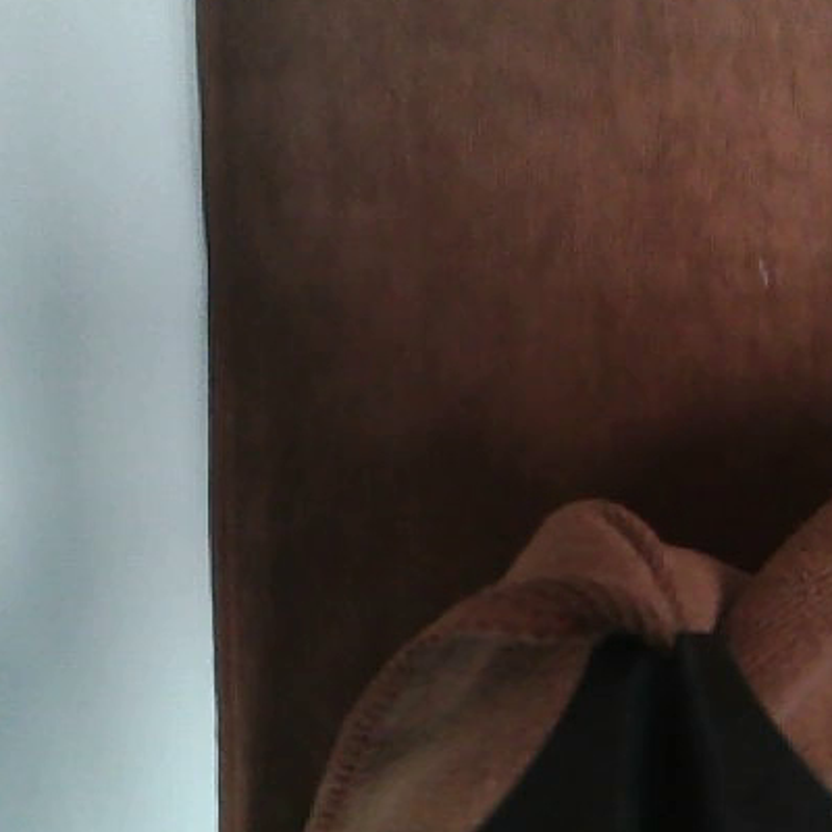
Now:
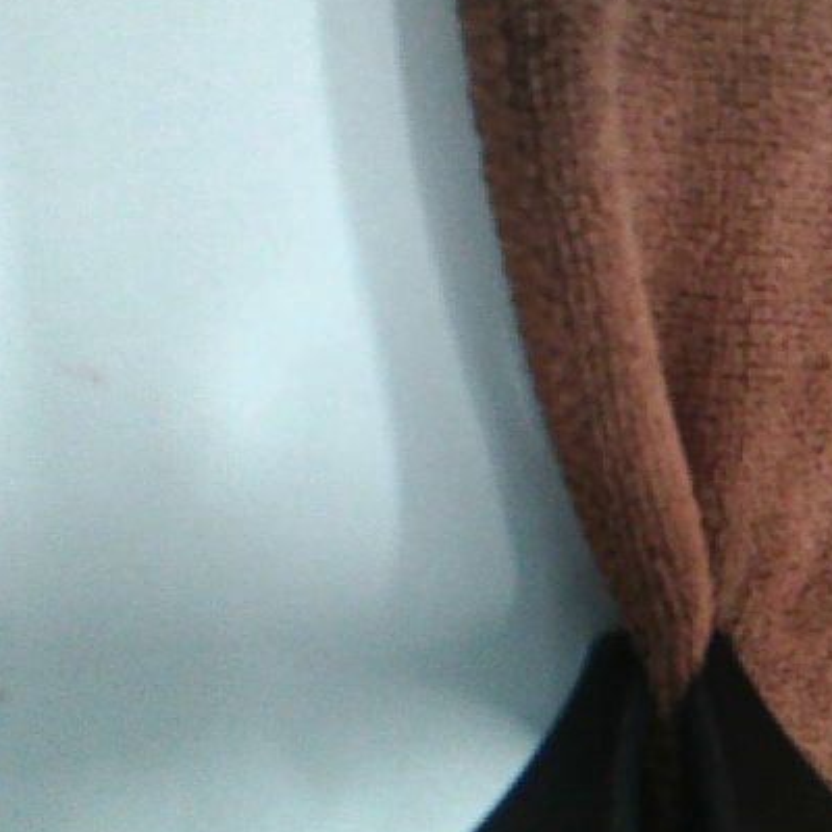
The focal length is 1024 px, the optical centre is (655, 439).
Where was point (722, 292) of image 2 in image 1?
out of view
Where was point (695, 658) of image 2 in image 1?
on the gripper
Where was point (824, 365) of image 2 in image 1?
out of view
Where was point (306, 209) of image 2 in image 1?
out of view
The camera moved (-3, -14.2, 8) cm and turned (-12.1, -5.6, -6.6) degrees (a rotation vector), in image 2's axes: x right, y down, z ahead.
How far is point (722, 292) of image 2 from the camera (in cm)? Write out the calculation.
Match in image 1: out of view, so can't triangulate
Depth by eye: about 11.3 cm
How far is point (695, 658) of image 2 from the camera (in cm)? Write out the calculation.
Match in image 1: it moves with the camera, so can't triangulate
Depth by eye: about 10.9 cm
